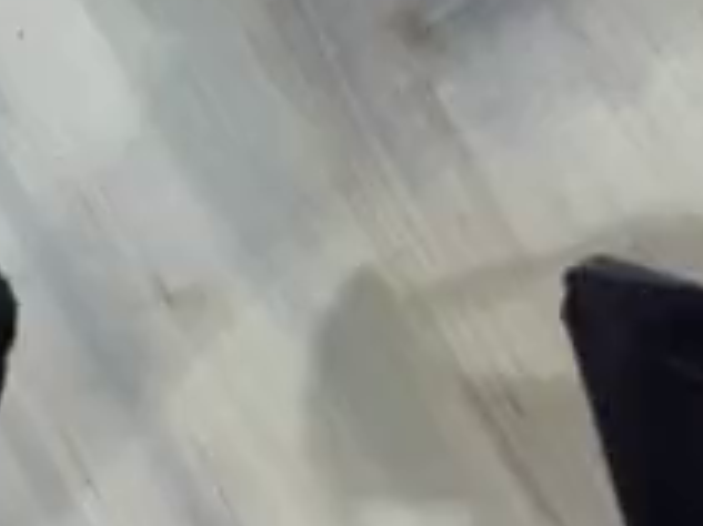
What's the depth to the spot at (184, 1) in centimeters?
It's 42.7 cm away.

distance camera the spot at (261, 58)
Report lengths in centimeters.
About 42.4 cm.

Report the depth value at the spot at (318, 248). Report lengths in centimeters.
42.5 cm, roughly.

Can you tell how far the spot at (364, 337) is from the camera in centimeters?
Depth: 42.4 cm.

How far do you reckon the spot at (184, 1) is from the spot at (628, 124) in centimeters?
My estimate is 15.9 cm.

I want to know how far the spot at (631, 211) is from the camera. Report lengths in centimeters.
Maybe 40.3 cm.

